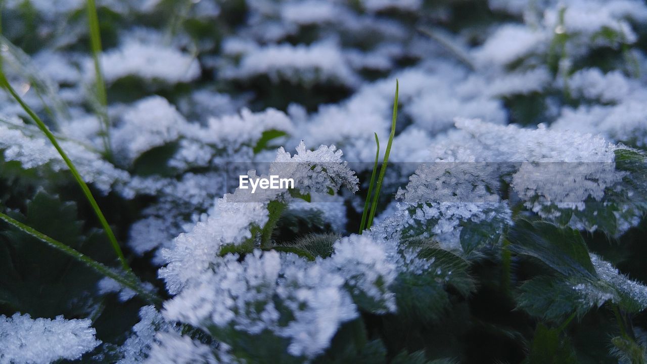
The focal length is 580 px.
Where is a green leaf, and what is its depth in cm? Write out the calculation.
Pixel: (552, 246)
Opposite edges: (510, 228), (594, 269)
Size in pixels = sqrt((594 - 510)^2 + (269 - 228)^2) = 93 px
Actual size ≈ 2.0 cm
Distance from the camera = focal length * actual size / size in pixels = 580 * 2.0 / 93 = 12.5 cm
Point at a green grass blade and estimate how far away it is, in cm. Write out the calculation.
Pixel: (385, 158)
Opposite edges: (369, 228), (397, 80)
Size in pixels = sqrt((397 - 369)^2 + (228 - 80)^2) = 151 px
Actual size ≈ 3.3 cm
Distance from the camera = focal length * actual size / size in pixels = 580 * 3.3 / 151 = 12.7 cm
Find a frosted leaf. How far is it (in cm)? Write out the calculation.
Pixel: (555, 158)
Opposite edges: (450, 133), (640, 213)
Size in pixels = sqrt((640 - 450)^2 + (213 - 133)^2) = 206 px
Actual size ≈ 4.4 cm
Distance from the camera = focal length * actual size / size in pixels = 580 * 4.4 / 206 = 12.4 cm
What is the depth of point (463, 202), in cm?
12.5
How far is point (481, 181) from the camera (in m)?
0.128
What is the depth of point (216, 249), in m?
0.114
